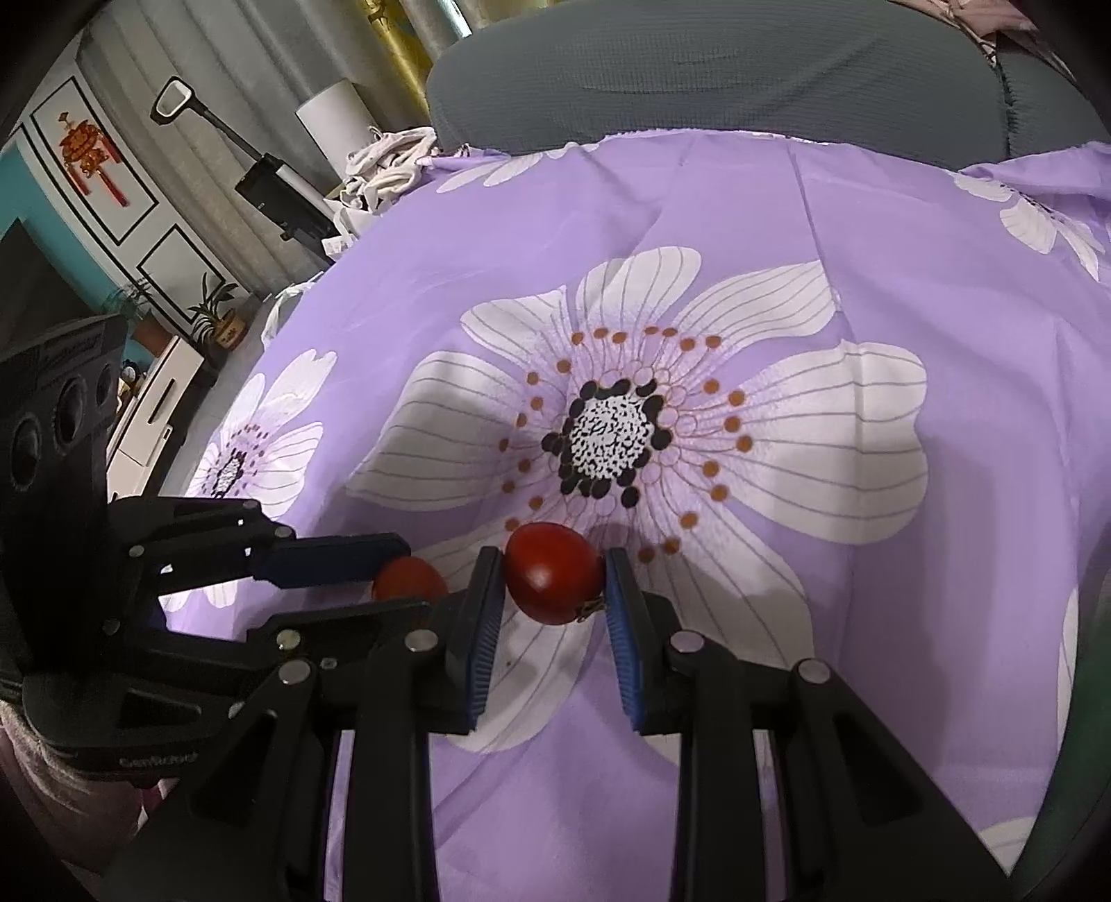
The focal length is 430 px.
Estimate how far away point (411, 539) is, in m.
0.17
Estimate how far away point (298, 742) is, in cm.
4.7
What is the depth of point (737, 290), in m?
0.17
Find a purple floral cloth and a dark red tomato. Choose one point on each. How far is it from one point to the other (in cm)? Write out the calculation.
Purple floral cloth: at (812, 377), depth ≈ 12.8 cm
Dark red tomato: at (553, 571), depth ≈ 10.8 cm
Offset across the image ≈ 10.6 cm
Depth offset = 12.8 − 10.8 = 2.0 cm
Distance = √(offset across the image² + depth offset²) = √(10.6² + 2.0²) = 10.8 cm
